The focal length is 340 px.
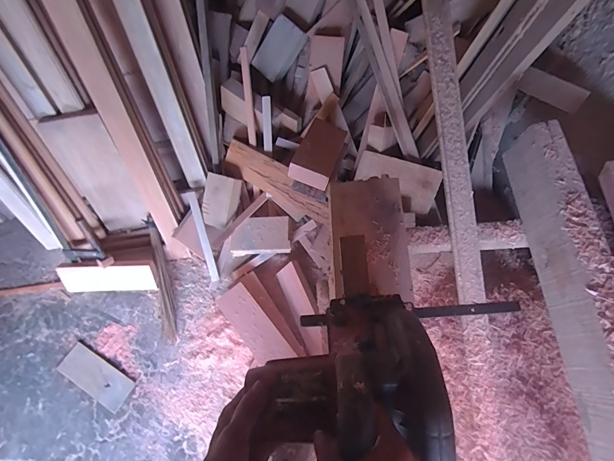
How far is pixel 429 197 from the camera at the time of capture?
1.166m

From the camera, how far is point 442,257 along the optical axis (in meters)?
1.083

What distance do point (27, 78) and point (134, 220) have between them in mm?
538

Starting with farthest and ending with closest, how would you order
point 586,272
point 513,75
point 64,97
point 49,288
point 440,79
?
point 49,288, point 64,97, point 513,75, point 440,79, point 586,272

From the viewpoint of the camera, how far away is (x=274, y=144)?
1263 mm

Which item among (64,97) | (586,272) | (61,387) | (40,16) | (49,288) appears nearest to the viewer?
(586,272)

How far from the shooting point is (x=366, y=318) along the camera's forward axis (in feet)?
1.623

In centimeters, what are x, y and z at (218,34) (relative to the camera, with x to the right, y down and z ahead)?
(-33.8, -74.8, 132.2)

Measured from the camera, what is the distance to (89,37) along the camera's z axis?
90.2cm

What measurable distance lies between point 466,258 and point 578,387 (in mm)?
298

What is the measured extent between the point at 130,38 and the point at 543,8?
104.3 cm

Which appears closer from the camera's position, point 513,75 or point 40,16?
point 513,75

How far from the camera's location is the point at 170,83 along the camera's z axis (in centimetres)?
108.8

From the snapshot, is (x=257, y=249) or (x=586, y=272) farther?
(x=257, y=249)

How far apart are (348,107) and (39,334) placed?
1424mm

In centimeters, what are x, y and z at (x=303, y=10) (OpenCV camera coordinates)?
(-1.3, -81.7, 129.1)

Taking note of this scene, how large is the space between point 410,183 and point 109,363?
1252 mm

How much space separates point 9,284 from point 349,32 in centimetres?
162.7

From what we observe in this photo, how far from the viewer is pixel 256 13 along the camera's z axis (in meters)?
1.369

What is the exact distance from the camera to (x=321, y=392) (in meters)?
0.378

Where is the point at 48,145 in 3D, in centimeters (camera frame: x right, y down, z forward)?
(-84.8, -27.9, 114.0)

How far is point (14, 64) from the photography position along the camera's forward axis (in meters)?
1.053
